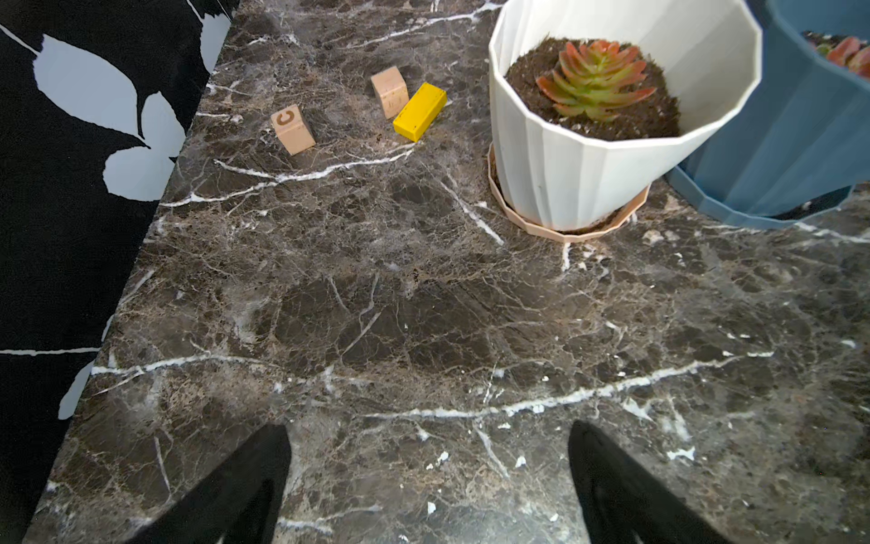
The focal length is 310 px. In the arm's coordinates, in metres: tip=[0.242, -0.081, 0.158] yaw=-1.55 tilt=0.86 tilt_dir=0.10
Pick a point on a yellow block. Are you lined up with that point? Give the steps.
Yellow block: at (418, 114)
Where the gripper would land, going straight down: (445, 413)
Gap right in the image ≈ -0.020 m
Gap up in the image ≈ 0.259 m
Image right, in the arm's axes = (cos(yaw), sin(yaw)) = (cos(-1.55), sin(-1.55)) = (0.021, -1.000)
Image up, in the arm's axes = (-sin(yaw), cos(yaw)) = (1.000, 0.021)
Move = gap right · image right + gap up · image up = -0.020 · (0.021, -1.000) + 0.259 · (1.000, 0.021) = (0.259, 0.025) m
Target = tip + move = (0.242, -0.081) + (0.259, 0.025) = (0.501, -0.056) m
Length of the move = √(0.259² + 0.025²) = 0.260 m
Lined up (within 0.02 m)? 0.260 ≥ 0.02, so no
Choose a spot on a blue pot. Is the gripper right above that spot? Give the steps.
Blue pot: at (780, 165)
Where the gripper would land, going straight down: (445, 413)
Gap right in the image ≈ 0.219 m
Gap up in the image ≈ 0.136 m
Image right, in the arm's axes = (cos(yaw), sin(yaw)) = (cos(-1.55), sin(-1.55)) = (0.021, -1.000)
Image up, in the arm's axes = (-sin(yaw), cos(yaw)) = (1.000, 0.021)
Move = gap right · image right + gap up · image up = 0.219 · (0.021, -1.000) + 0.136 · (1.000, 0.021) = (0.141, -0.216) m
Target = tip + move = (0.242, -0.081) + (0.141, -0.216) = (0.383, -0.297) m
Length of the move = √(0.141² + (-0.216)²) = 0.258 m
Lined up (within 0.02 m)? 0.258 ≥ 0.02, so no
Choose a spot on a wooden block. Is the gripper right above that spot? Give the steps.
Wooden block: at (391, 89)
Where the gripper would land, going straight down: (445, 413)
Gap right in the image ≈ -0.045 m
Gap up in the image ≈ 0.278 m
Image right, in the arm's axes = (cos(yaw), sin(yaw)) = (cos(-1.55), sin(-1.55)) = (0.021, -1.000)
Image up, in the arm's axes = (-sin(yaw), cos(yaw)) = (1.000, 0.021)
Move = gap right · image right + gap up · image up = -0.045 · (0.021, -1.000) + 0.278 · (1.000, 0.021) = (0.277, 0.051) m
Target = tip + move = (0.242, -0.081) + (0.277, 0.051) = (0.519, -0.030) m
Length of the move = √(0.277² + 0.051²) = 0.282 m
Lined up (within 0.02 m)? 0.282 ≥ 0.02, so no
